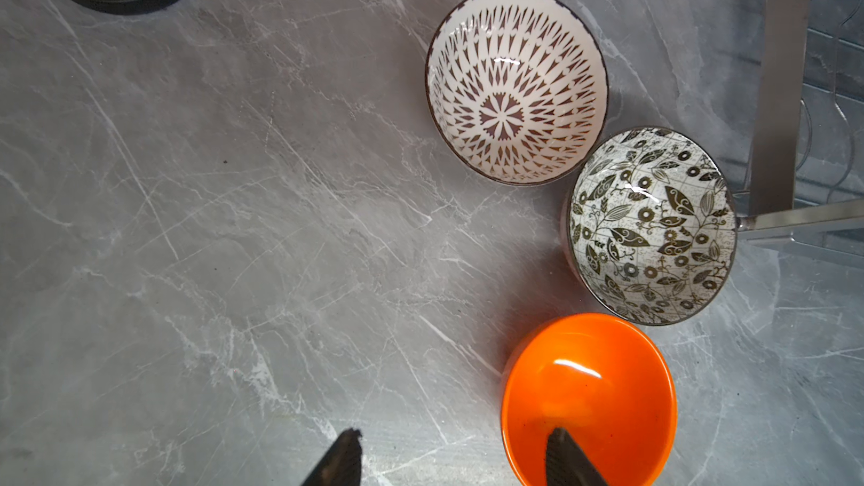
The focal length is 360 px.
(1) How far ahead of your fingertips is the leaf-patterned bowl @ <650, 225>, counting only the way the gripper faces?
A. 11.9 centimetres B. 18.5 centimetres
Solution: B. 18.5 centimetres
(2) To line the hand up with the white lattice bowl @ <514, 87>, how far left or right, and how far up or down?
A. left: 4.2 centimetres / up: 6.7 centimetres B. right: 4.2 centimetres / down: 6.7 centimetres C. left: 4.2 centimetres / down: 6.7 centimetres D. right: 4.2 centimetres / up: 6.7 centimetres
Solution: D. right: 4.2 centimetres / up: 6.7 centimetres
(3) Which way to the orange bowl @ <593, 375> from the tool tip, left or right?
A. right B. left
Solution: A. right
(4) If the gripper were to line up with the leaf-patterned bowl @ <650, 225>, would it shift left or right?
A. right B. left
Solution: A. right
(5) What's the forward offset of the orange bowl @ <593, 375> from the fingertips along the tool axis?
A. 7.6 centimetres B. 4.8 centimetres C. 12.1 centimetres
Solution: C. 12.1 centimetres
(6) What's the distance from my viewpoint to the white lattice bowl @ <514, 87>?
A. 16.4 centimetres B. 40.7 centimetres C. 25.8 centimetres
Solution: C. 25.8 centimetres
